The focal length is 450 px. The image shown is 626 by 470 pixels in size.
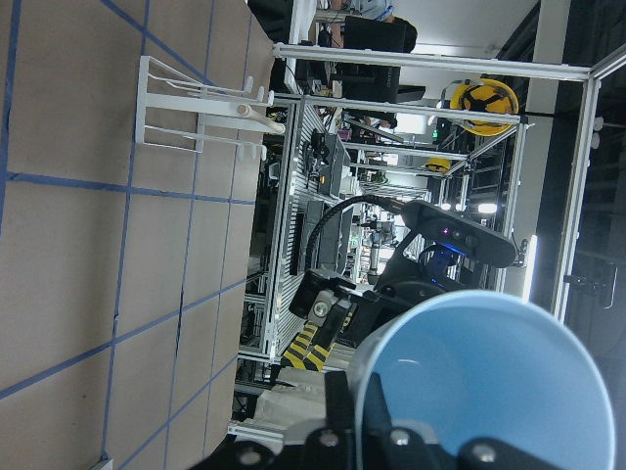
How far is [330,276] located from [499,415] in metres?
0.122

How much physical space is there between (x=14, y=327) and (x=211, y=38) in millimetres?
665

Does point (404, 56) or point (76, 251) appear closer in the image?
point (76, 251)

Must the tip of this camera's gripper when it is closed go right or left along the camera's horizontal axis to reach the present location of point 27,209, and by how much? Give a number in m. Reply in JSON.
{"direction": "left", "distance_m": 0.331}

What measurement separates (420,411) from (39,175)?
49.2 centimetres

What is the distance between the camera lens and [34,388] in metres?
0.549

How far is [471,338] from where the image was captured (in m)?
0.194

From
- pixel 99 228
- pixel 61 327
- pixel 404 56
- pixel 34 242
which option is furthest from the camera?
pixel 404 56

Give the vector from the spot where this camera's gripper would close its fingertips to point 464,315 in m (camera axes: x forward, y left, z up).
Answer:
(0.024, -0.048, 0.025)

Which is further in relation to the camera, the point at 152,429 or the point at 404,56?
the point at 404,56

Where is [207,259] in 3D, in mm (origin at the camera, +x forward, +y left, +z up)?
(1064, 253, -54)

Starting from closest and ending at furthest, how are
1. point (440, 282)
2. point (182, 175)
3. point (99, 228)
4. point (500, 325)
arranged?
point (500, 325) → point (440, 282) → point (99, 228) → point (182, 175)

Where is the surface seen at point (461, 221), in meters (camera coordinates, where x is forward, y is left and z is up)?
(0.331, -0.106, 0.011)

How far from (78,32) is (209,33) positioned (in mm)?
410

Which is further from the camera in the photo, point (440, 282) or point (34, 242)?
point (34, 242)

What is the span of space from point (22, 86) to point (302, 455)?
0.517 metres

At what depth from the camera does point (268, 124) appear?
31.40 inches

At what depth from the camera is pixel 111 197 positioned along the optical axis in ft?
2.147

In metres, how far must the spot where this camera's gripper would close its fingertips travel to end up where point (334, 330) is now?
0.089

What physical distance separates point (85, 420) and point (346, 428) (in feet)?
2.224

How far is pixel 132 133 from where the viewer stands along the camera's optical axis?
68.4 cm

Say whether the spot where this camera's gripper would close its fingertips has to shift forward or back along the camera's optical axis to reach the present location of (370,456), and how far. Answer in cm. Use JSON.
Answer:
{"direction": "back", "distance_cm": 5.0}

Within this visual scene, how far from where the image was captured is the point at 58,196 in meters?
0.545

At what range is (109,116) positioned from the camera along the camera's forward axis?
62.1cm

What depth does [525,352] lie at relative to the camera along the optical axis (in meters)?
0.178

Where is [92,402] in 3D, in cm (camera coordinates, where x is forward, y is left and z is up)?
(67.2, 33.2, -24.6)

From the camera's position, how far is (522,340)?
0.177 meters
